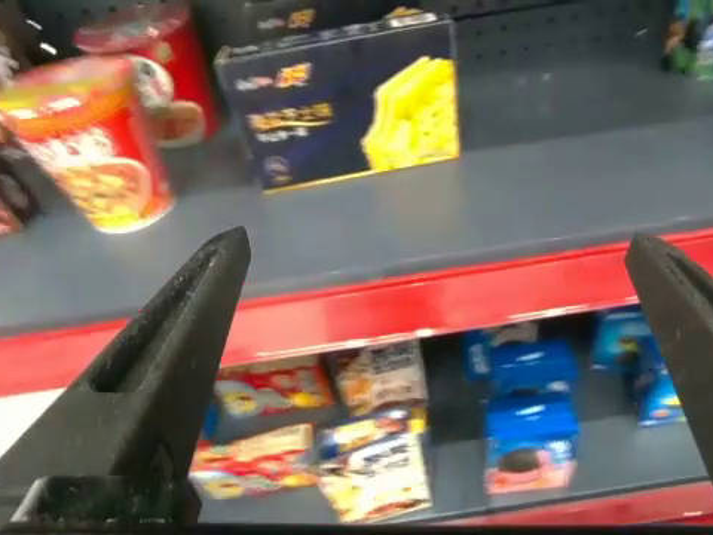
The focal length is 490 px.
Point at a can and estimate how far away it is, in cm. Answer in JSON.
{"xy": [77, 121], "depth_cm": 29.0}
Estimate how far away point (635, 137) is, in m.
0.378
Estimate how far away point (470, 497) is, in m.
0.562
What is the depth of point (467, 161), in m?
0.372
